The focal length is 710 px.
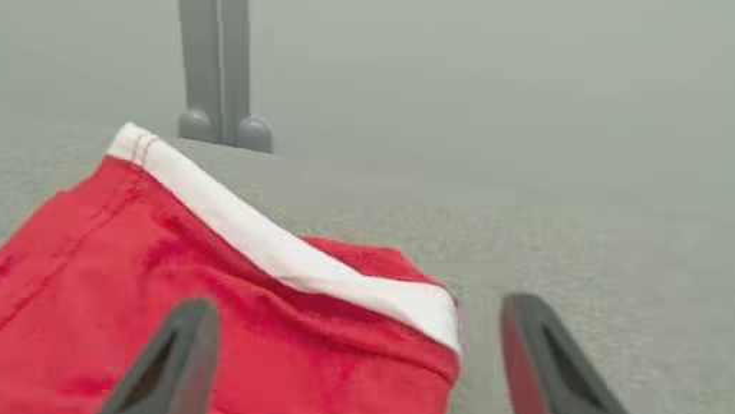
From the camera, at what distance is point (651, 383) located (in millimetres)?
281

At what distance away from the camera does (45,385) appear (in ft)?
0.62

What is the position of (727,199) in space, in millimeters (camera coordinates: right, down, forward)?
(366, -6, 741)

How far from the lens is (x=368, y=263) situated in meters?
0.24

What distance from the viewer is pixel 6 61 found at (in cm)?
79.7

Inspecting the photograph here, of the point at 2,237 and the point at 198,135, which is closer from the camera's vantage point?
the point at 2,237

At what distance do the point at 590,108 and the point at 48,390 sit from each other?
2.073ft

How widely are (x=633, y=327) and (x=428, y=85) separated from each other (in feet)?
1.51

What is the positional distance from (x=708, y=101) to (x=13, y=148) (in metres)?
0.61

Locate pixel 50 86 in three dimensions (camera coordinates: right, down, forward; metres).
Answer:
(-0.363, -0.137, 0.805)

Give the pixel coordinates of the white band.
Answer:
[287, 243]

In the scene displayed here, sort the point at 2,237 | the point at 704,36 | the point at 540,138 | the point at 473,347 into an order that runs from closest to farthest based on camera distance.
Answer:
the point at 473,347, the point at 2,237, the point at 704,36, the point at 540,138

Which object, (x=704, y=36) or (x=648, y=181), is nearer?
(x=704, y=36)

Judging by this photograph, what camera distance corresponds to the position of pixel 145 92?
2.592ft

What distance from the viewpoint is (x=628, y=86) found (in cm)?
70.4

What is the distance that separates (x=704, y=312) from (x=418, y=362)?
0.577ft

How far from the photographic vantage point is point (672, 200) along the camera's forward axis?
2.458ft

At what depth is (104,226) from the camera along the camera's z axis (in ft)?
0.81
